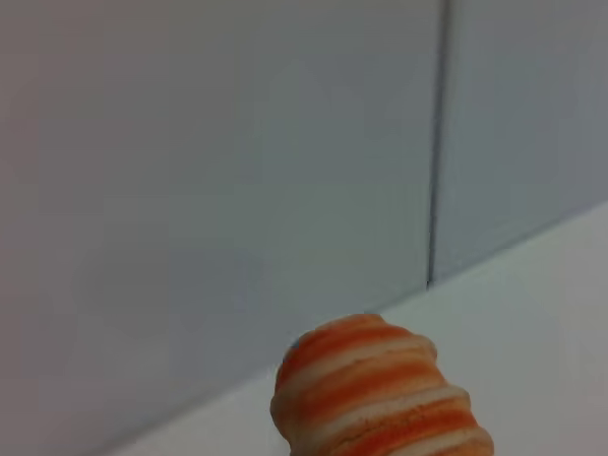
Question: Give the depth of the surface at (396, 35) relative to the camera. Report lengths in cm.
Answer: 27.8 centimeters.

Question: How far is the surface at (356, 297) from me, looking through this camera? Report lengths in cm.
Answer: 39.2 centimeters.

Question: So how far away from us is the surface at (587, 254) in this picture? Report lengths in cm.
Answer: 43.3 centimeters.

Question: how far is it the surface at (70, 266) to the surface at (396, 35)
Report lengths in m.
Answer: 0.176 meters.

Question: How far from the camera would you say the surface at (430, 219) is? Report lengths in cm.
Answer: 37.7 centimeters.

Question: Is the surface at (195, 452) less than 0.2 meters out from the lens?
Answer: No.

